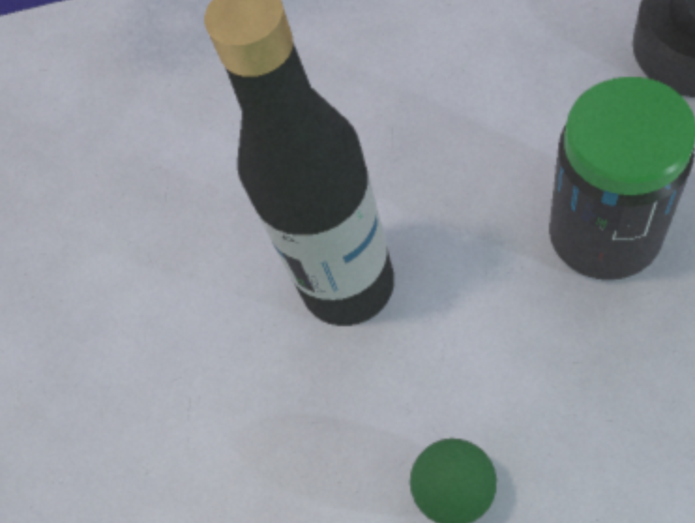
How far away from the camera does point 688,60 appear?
515 mm

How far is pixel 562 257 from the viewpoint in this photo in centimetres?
49.4

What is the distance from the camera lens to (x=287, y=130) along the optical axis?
0.358m

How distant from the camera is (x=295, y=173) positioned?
1.224 feet

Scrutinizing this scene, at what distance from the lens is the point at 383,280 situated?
1.595 feet

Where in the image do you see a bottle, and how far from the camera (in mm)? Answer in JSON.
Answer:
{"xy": [300, 162], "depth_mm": 370}

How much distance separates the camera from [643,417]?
452mm

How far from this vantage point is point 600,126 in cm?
41.3

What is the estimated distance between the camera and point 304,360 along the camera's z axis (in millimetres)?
502

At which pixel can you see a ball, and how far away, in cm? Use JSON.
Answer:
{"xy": [454, 482], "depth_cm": 40.8}
